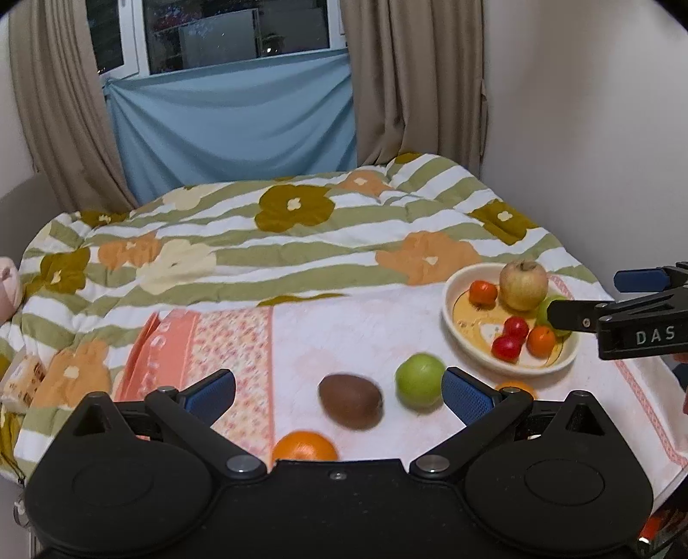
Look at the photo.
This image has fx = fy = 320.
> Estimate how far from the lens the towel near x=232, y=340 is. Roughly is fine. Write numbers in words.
Thirty-nine centimetres.
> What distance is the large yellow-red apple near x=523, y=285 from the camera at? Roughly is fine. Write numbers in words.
Thirty-six centimetres.
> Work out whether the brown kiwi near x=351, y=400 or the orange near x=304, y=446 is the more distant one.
The brown kiwi.
